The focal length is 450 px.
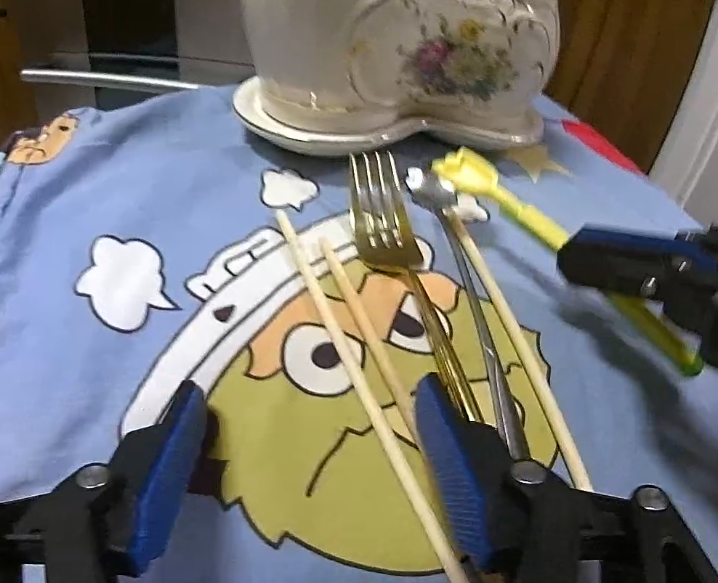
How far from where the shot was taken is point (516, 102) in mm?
212

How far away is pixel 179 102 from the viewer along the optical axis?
0.775 ft

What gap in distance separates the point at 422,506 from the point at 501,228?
13.8cm

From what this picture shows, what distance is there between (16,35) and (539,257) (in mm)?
901

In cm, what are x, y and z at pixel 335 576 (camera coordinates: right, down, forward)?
(-0.4, 7.3, 9.8)

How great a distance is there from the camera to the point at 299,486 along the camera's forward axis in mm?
114

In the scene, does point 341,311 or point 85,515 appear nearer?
point 85,515

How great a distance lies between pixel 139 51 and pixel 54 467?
633 millimetres

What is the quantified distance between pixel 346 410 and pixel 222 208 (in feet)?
0.35

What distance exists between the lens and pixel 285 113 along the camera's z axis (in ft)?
0.66

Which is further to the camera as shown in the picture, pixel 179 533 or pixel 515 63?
pixel 515 63

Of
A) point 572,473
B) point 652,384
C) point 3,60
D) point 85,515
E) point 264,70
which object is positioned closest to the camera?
point 85,515

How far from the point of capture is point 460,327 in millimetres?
161

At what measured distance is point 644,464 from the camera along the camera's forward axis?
0.13 metres

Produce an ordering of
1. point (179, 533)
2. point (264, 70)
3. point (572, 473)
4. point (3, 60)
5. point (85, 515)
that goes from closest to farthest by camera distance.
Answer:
point (85, 515), point (179, 533), point (572, 473), point (264, 70), point (3, 60)

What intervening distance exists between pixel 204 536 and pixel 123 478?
40mm

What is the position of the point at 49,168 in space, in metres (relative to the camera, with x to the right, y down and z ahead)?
(-0.152, -0.061, 0.178)

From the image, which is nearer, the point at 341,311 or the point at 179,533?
the point at 179,533

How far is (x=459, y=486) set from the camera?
0.276 ft

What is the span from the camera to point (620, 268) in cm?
13.2

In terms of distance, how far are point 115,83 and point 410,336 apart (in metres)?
0.62

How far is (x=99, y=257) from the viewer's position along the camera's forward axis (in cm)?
15.4

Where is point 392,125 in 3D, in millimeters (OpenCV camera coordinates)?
(18, -83, 213)
